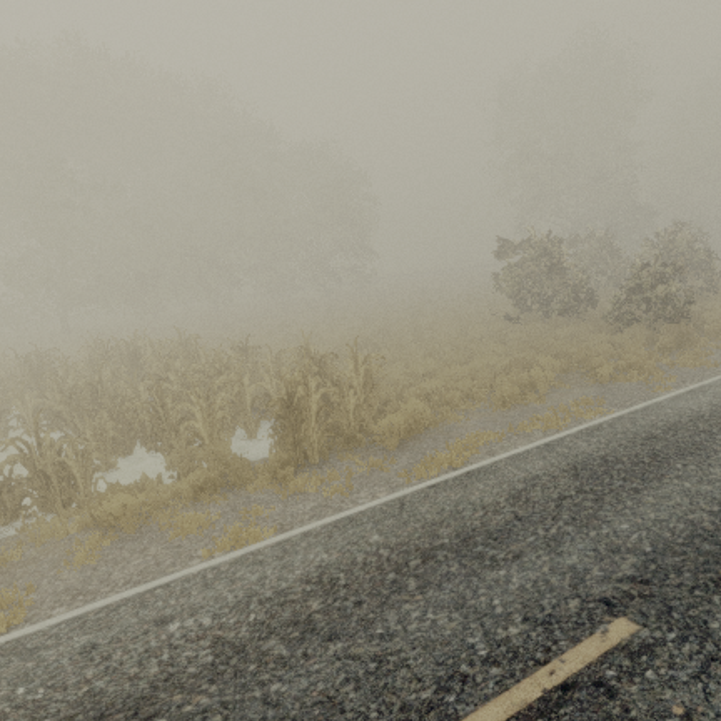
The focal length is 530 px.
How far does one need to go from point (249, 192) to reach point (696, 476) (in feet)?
105

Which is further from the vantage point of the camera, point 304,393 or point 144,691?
point 304,393

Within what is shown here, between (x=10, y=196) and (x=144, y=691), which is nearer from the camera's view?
(x=144, y=691)

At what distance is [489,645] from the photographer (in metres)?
4.48

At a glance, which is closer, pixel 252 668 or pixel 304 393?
pixel 252 668

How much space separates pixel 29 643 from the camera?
5587mm

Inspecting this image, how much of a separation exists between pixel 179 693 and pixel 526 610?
9.70ft

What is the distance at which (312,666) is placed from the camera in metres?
4.57

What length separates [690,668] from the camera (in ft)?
13.0

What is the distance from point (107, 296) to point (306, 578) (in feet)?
103

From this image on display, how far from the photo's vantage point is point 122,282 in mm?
33064

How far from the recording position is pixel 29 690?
16.1ft

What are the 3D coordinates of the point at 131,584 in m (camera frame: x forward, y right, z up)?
(6.63, -2.65, -2.60)

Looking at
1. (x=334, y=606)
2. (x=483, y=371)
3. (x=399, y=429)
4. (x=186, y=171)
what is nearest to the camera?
(x=334, y=606)

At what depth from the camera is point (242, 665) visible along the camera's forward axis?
4733mm

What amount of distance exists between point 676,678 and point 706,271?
2252cm

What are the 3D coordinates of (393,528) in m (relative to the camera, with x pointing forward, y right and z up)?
(6.66, 0.42, -2.03)

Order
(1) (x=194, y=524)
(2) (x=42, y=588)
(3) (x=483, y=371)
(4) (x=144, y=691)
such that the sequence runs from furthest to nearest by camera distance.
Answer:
(3) (x=483, y=371) > (1) (x=194, y=524) > (2) (x=42, y=588) > (4) (x=144, y=691)

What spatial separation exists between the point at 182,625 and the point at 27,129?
1261 inches
